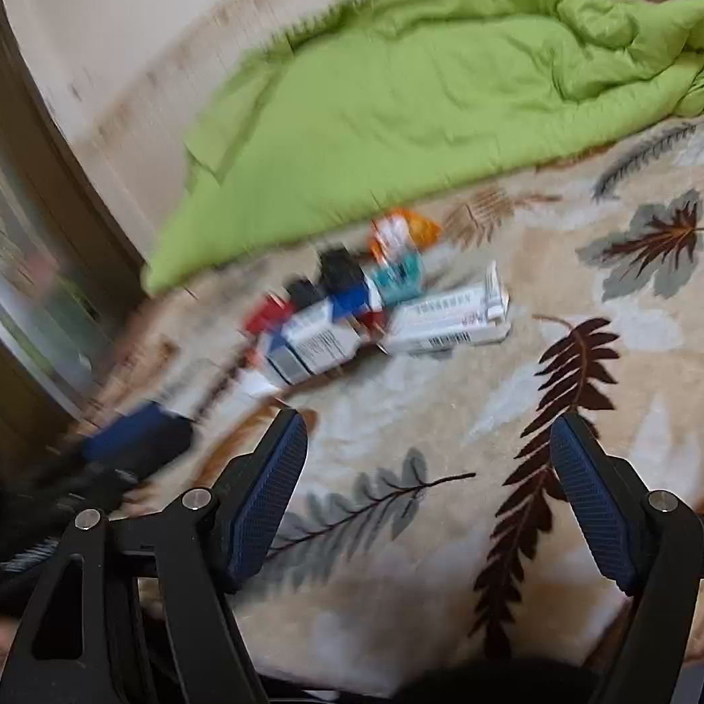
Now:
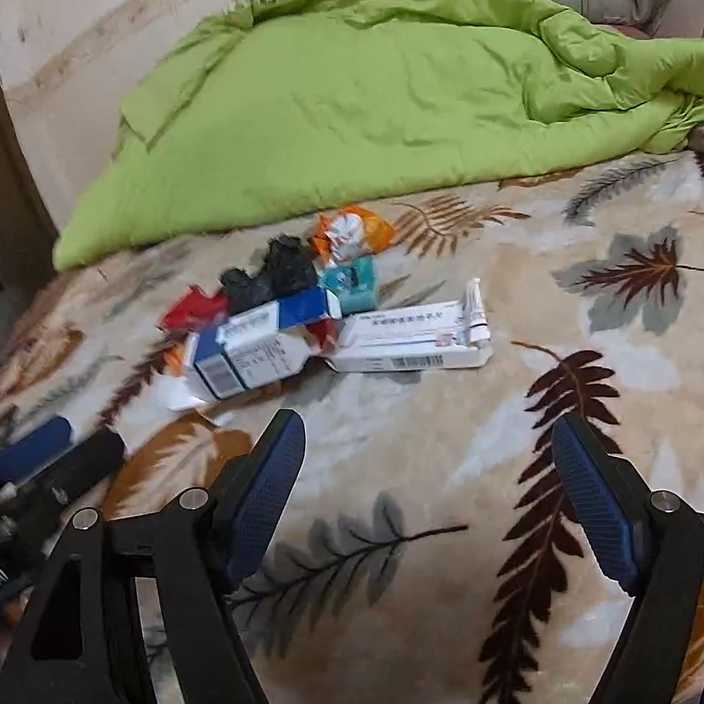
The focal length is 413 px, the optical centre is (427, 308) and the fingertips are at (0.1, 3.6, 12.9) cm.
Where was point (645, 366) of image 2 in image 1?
[649, 329]
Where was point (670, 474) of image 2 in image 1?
[660, 431]
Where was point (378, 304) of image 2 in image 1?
[423, 293]
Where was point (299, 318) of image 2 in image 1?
[347, 312]
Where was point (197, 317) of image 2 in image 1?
[271, 319]
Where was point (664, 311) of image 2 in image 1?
[676, 275]
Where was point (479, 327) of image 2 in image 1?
[495, 305]
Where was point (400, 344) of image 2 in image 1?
[436, 326]
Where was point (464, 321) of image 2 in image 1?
[485, 301]
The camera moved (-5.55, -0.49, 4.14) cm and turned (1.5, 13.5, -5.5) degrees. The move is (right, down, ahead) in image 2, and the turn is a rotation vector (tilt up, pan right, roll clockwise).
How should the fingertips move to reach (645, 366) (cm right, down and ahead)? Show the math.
Match in image 1: (649, 329)
Lens distortion: noticeable, but triangulation still works here
With the camera's turn undone = (649, 329) rotated by (-1.5, -13.5, 5.5) degrees = (533, 352)
Parallax in x = 533 - 645 = -112 px
Pixels from centre = 533 - 427 = 106 px
Depth = (focal length * move right - pixels from centre * move ahead) / parallax = (413 * (-5.55) - 106 * 4.14) / (-112) = (-2292.15 - 438.84) / (-112) = -2730.99 / (-112) = 24.4 cm
Right of the camera: about 14.4 cm
Down from the camera: about 3.9 cm
From the fingertips = (right, down, depth) - fingertips = (14.4, 3.9, 24.4) - (0.1, 3.6, 12.9) = (14.3, 0.3, 11.5) cm
Between the fingers? no
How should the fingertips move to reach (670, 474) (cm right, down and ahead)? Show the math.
Match in image 1: (660, 431)
Lens distortion: too large to triangulate
Depth: about 17.8 cm
Right of the camera: about 12.9 cm
Down from the camera: about 8.8 cm
From the fingertips = (right, down, depth) - fingertips = (12.9, 8.8, 17.8) - (0.1, 3.6, 12.9) = (12.8, 5.2, 4.9) cm
Between the fingers? no
